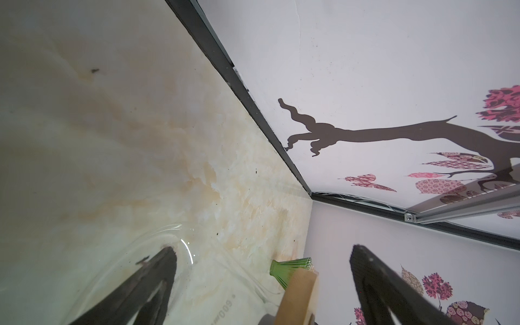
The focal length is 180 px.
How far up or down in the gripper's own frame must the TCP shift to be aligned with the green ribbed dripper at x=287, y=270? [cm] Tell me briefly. It's 30.1 cm down in the gripper's frame.
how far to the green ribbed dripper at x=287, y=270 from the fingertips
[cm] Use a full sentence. Measured from the fingertips, the green ribbed dripper at x=287, y=270 is 35.8 cm away.
